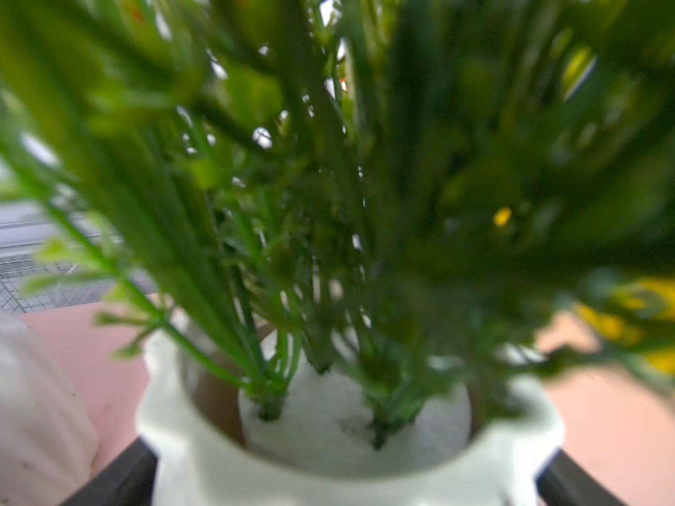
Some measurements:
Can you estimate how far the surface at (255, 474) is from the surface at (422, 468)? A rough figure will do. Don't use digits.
four centimetres
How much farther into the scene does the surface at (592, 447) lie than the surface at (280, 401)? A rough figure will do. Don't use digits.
ten centimetres
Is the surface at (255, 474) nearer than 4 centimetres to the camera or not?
no
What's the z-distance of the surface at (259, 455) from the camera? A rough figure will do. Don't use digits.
seven centimetres
